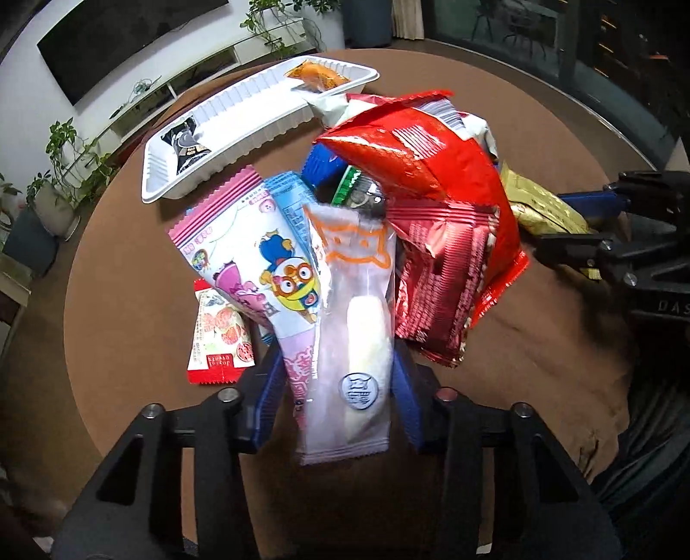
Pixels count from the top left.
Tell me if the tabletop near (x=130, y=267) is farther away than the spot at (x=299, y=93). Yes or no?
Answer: no
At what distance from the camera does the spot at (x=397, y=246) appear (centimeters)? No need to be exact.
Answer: ~11 cm
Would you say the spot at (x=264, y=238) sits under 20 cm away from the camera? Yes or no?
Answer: yes
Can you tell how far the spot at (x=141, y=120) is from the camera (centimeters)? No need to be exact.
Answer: ~124 cm
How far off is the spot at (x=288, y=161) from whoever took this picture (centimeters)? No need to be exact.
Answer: ~20 cm
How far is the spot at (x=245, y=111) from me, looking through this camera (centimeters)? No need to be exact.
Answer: ~28 cm
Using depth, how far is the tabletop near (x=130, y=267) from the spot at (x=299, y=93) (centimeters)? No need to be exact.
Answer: ~28 cm
